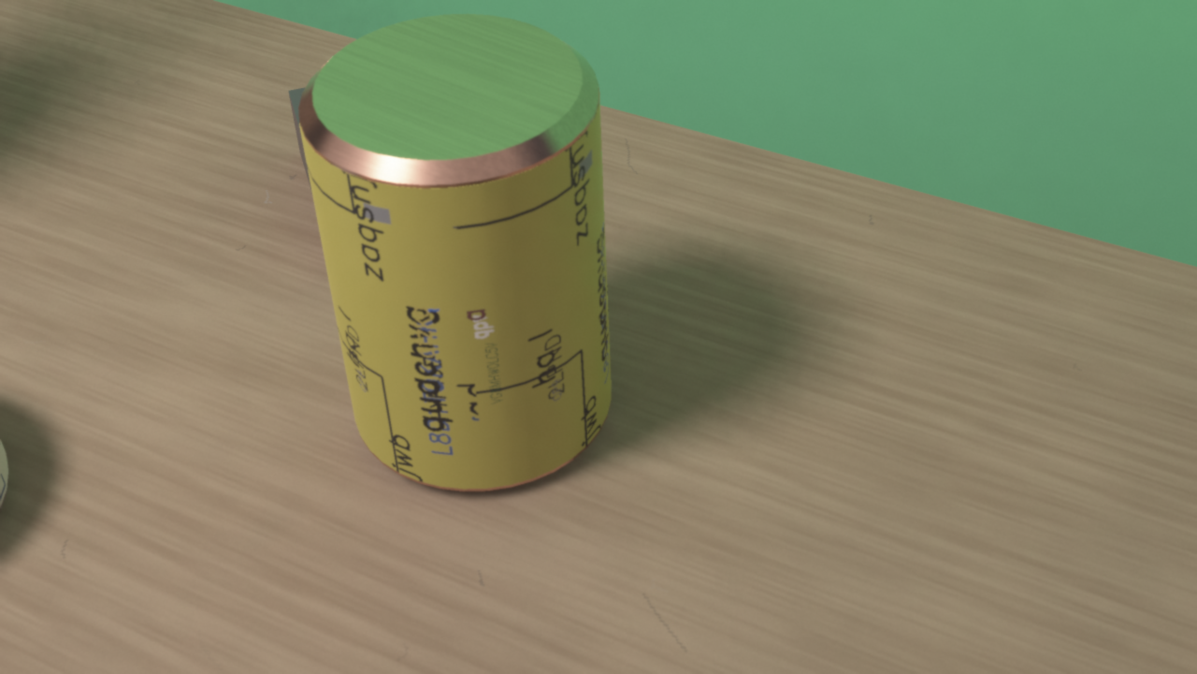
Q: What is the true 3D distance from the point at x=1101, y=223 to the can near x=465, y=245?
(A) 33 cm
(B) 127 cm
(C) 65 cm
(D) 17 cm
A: A
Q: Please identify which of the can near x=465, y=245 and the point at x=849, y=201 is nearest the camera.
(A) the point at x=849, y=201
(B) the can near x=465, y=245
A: B
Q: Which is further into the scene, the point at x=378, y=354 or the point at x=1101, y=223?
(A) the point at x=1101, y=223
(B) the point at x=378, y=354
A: A
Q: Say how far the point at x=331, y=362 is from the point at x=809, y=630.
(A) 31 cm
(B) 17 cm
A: B
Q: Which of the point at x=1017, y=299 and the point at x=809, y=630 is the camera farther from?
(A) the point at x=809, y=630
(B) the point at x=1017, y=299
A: B
